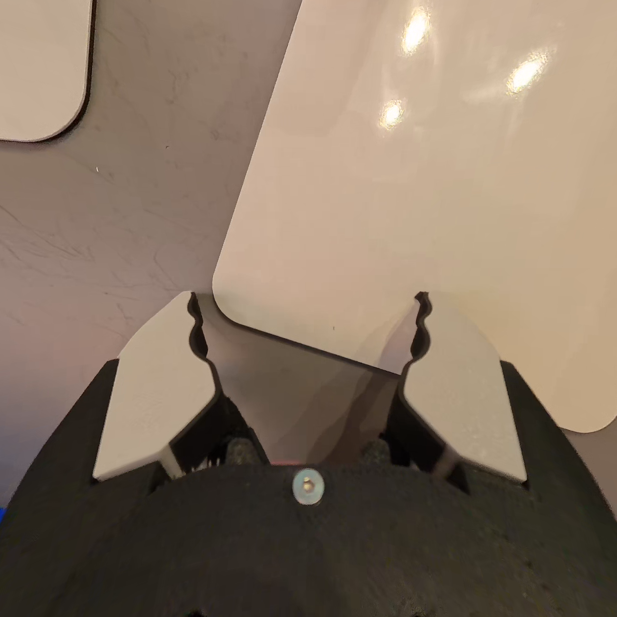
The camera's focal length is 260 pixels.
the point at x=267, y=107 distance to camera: 138 mm
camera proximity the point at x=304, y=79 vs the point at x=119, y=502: the point at x=119, y=502
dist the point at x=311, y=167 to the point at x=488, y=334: 131 mm
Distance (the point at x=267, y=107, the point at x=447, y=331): 143 mm
